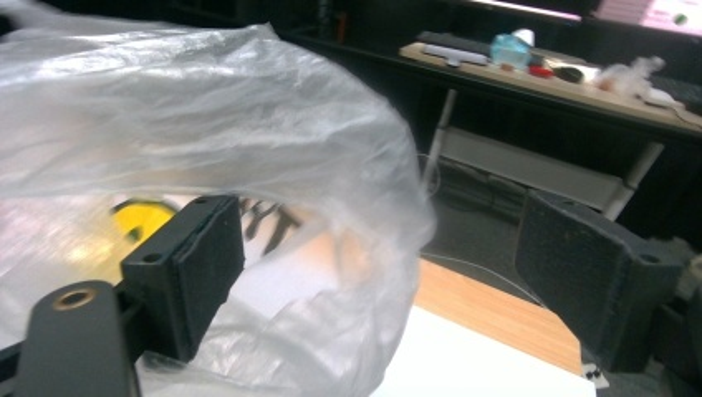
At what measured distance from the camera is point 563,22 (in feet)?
3.949

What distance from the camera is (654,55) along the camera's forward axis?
113.6 cm

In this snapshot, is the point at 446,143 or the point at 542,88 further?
the point at 446,143

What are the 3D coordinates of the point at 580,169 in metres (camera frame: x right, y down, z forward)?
(0.921, -0.115, 1.433)

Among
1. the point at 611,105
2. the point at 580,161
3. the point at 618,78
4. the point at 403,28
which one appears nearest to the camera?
the point at 611,105

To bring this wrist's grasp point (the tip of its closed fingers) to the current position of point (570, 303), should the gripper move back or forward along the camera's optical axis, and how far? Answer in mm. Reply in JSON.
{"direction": "back", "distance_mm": 29}

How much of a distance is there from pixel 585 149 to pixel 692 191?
0.595 meters

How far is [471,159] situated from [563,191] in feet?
1.299

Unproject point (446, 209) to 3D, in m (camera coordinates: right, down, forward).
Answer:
(0.473, 0.055, 1.780)

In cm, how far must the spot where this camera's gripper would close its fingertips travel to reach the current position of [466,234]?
162.8

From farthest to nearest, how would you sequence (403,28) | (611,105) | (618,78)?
(403,28)
(618,78)
(611,105)

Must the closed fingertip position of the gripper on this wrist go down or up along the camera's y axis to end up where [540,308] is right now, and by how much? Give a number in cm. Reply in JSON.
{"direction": "down", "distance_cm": 12.6}

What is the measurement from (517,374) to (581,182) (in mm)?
1378

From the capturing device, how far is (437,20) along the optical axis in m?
1.536

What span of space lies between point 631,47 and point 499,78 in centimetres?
55.8

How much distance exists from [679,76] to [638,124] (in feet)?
1.648

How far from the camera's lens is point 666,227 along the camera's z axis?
165.5 centimetres

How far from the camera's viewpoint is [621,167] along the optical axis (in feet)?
4.485

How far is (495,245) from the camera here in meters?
1.609

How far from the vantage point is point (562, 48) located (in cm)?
126.0

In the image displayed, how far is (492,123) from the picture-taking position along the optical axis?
4.937 feet

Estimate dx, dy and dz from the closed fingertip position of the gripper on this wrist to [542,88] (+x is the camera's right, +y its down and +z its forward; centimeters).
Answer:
(50.1, -29.9, 83.9)

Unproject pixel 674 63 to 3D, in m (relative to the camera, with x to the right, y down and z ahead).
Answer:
(1.015, -0.422, 1.120)

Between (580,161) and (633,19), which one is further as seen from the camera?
(580,161)

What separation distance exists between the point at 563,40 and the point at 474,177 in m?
0.914

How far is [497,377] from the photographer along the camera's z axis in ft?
1.086

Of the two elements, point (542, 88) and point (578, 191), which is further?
point (578, 191)
